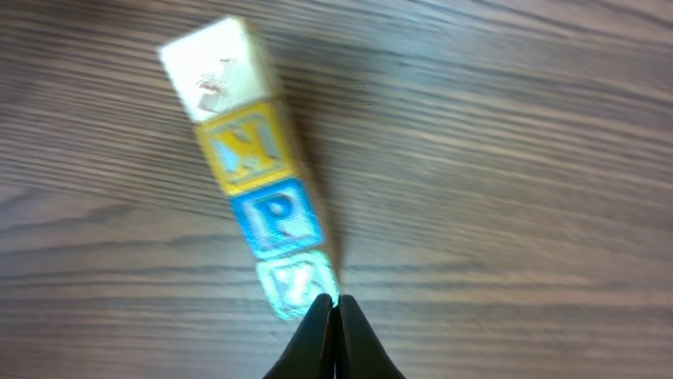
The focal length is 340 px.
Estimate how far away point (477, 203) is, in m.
0.17
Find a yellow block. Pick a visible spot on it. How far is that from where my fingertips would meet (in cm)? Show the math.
Where the fingertips would meet: pixel (332, 313), depth ~ 9.5 cm
Yellow block: pixel (242, 138), depth ~ 12.8 cm
Ahead = object depth - fingertip depth = 12.8 - 9.5 = 3.3 cm
Right of the fingertips ~ -3.4 cm
Down from the fingertips ~ -5.3 cm
Distance = sqrt(ahead**2 + right**2 + down**2) = sqrt(3.3**2 + (-3.4)**2 + (-5.3)**2) = 7.1 cm
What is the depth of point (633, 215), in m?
0.16
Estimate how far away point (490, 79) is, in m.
0.15
